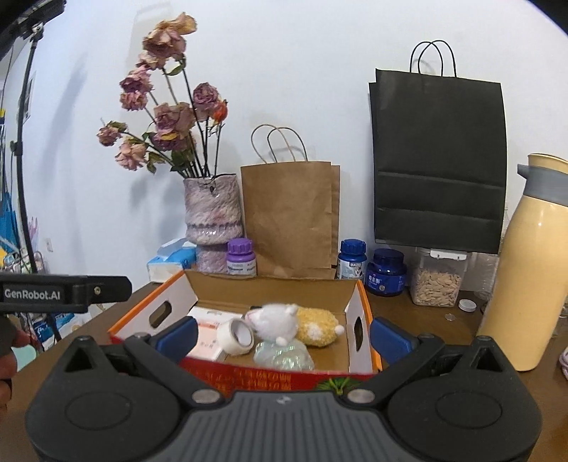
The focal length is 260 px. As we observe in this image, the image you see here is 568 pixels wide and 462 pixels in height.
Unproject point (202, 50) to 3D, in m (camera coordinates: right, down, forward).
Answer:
(-0.225, -0.559, 0.528)

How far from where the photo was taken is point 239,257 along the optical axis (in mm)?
543

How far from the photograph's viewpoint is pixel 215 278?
477 mm

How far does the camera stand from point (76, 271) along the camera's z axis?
1032 millimetres

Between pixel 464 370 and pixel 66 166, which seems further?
pixel 66 166

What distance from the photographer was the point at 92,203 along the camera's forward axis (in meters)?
0.83

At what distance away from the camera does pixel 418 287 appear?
0.47 metres

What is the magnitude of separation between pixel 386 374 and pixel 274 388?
0.21 m

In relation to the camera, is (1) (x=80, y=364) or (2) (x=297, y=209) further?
(2) (x=297, y=209)

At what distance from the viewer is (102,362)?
0.06 meters

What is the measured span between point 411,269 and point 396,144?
25.6cm

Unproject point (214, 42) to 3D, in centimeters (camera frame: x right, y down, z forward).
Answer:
(-18.7, -56.6, 51.1)

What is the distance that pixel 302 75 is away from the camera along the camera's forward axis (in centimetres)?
49.4

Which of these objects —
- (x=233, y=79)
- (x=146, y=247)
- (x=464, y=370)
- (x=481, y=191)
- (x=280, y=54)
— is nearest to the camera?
(x=464, y=370)

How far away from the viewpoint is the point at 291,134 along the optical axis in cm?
55.0

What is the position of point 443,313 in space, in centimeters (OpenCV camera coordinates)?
(31.0, 11.1, 44.3)

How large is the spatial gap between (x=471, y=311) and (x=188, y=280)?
573 mm

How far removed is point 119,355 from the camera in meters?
0.07

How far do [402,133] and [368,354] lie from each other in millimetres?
361

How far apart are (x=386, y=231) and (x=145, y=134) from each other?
1.832 feet

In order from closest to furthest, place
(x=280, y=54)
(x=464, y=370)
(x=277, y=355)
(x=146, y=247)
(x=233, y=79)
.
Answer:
(x=464, y=370), (x=277, y=355), (x=280, y=54), (x=233, y=79), (x=146, y=247)

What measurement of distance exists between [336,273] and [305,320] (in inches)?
9.46

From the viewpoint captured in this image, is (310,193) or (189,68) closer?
(310,193)
